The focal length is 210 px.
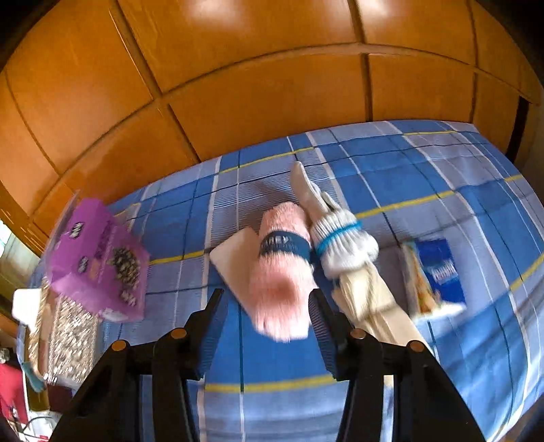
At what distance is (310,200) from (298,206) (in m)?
0.013

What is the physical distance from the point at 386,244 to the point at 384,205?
0.054 meters

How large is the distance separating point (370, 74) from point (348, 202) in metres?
0.294

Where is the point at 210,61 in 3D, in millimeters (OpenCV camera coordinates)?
(-95, -300, 253)

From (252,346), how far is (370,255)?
131 mm

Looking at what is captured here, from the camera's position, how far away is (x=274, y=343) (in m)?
0.166

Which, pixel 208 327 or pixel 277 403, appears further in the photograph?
pixel 277 403

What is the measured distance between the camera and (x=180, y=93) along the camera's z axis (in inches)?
11.48

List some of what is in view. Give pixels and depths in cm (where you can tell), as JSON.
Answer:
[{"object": "bed", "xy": [424, 163], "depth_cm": 23.8}, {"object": "blue box", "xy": [435, 275], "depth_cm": 13.3}, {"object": "purple box", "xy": [99, 261], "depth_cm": 16.5}, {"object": "pink fuzzy sock", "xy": [282, 282], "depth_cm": 14.6}, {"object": "patterned tray", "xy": [68, 336]}]

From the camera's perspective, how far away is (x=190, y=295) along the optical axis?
8.59 inches

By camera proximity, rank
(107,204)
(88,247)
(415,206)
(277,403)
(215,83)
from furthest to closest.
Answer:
(107,204), (215,83), (415,206), (88,247), (277,403)

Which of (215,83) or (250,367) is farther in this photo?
(215,83)

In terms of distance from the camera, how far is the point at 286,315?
0.453 feet

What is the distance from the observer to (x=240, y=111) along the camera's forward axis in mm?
339

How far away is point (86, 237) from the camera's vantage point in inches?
6.11

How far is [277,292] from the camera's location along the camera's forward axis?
0.471 feet

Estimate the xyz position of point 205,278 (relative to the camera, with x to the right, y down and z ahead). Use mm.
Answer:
(-69, 46, 227)

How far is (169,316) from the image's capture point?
20.7cm
